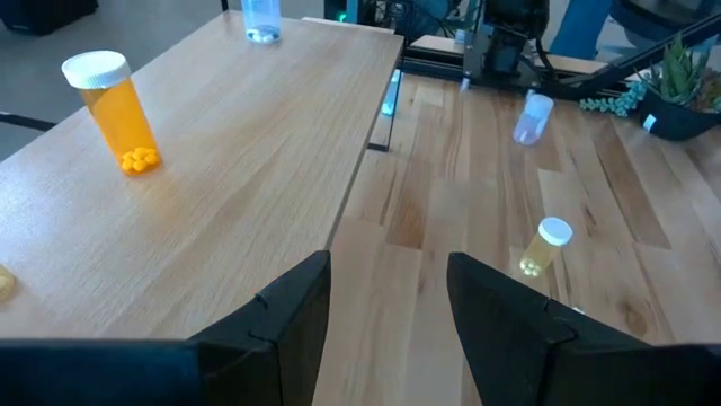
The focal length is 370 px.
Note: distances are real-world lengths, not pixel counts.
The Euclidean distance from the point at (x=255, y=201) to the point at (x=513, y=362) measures 161 mm.
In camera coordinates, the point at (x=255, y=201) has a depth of 201 mm.
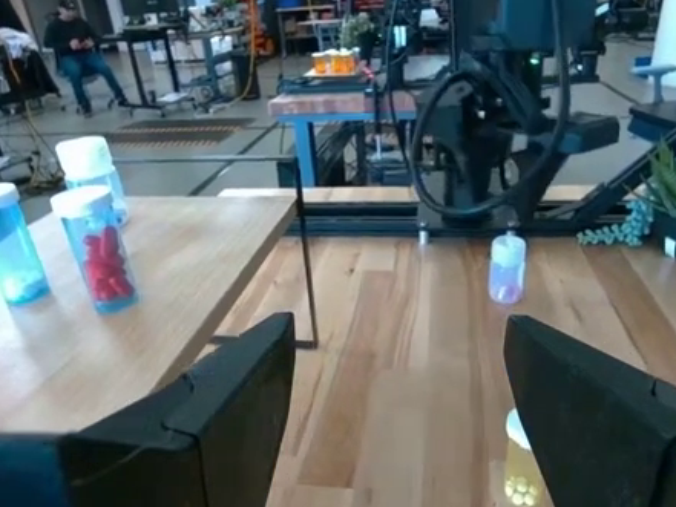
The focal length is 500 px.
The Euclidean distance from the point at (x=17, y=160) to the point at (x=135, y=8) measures 2005 mm.
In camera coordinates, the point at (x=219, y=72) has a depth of 5156 mm.
